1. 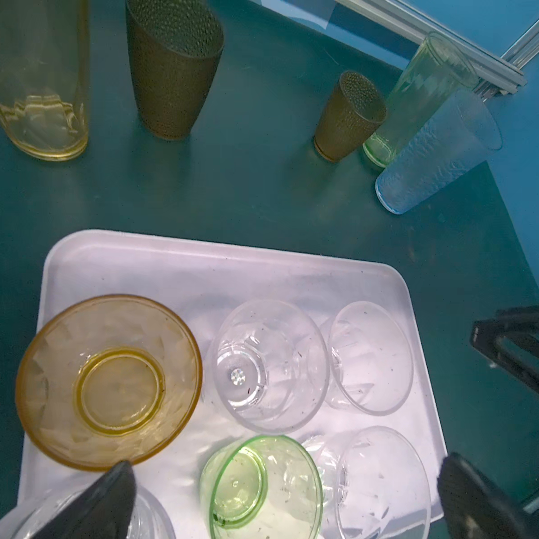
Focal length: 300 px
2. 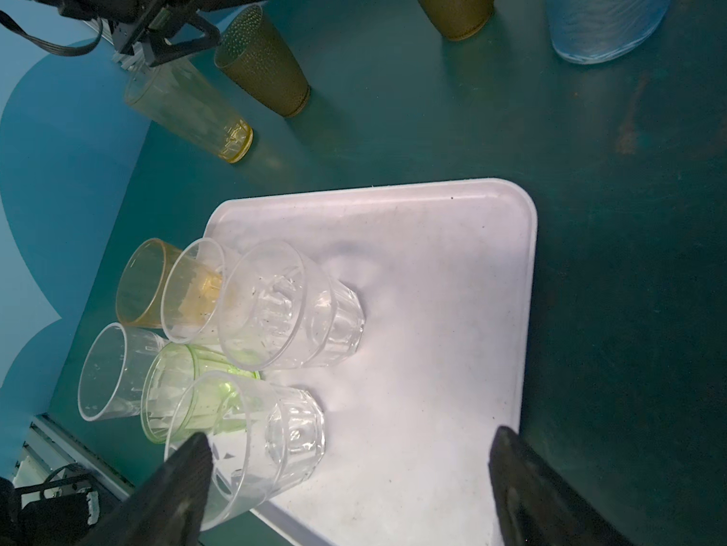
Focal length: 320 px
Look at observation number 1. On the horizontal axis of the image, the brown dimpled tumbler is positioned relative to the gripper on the left.
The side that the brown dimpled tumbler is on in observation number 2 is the left.
